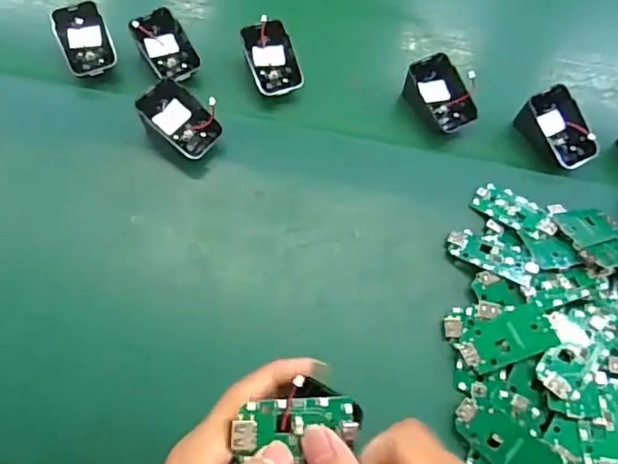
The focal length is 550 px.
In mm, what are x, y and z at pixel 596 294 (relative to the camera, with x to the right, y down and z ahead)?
(205, 42, 426)

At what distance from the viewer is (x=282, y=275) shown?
0.428 meters

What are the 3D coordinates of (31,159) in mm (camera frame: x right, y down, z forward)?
(-236, -62, 439)

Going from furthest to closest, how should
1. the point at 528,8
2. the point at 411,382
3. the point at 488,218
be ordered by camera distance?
1. the point at 528,8
2. the point at 488,218
3. the point at 411,382

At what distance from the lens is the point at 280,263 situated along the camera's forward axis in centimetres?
43.0

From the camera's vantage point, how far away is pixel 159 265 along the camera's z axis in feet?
1.375

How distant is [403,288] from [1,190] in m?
0.330

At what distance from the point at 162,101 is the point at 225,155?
0.071 metres

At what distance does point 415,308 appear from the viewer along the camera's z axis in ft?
1.416

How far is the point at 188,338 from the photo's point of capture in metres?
0.412

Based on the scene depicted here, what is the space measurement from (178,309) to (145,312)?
0.024 m

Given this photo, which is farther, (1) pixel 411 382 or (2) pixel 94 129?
(2) pixel 94 129

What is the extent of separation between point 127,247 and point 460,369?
26.1 centimetres

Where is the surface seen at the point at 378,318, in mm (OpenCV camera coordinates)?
(50, 62, 427)

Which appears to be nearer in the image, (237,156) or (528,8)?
(237,156)

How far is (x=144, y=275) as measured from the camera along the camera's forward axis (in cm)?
41.6

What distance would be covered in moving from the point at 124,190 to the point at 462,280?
277mm

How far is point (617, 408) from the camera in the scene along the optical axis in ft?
1.306

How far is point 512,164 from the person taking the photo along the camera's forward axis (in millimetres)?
511

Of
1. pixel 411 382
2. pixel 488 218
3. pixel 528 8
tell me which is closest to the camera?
pixel 411 382

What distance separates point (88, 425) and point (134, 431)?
0.032 metres

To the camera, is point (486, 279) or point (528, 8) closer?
point (486, 279)

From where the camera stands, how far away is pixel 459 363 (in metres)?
0.416
